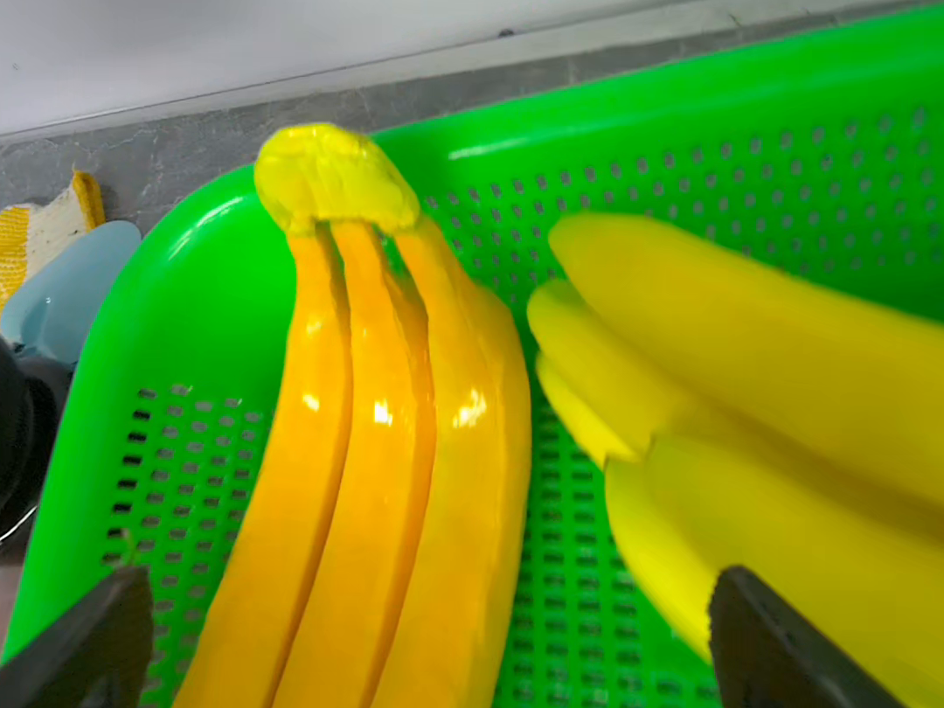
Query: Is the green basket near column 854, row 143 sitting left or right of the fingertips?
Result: Going by the photo, right.
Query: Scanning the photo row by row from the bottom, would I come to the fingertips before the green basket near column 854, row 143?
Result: Yes.
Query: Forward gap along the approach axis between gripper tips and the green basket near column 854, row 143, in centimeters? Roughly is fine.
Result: Roughly 9 cm.
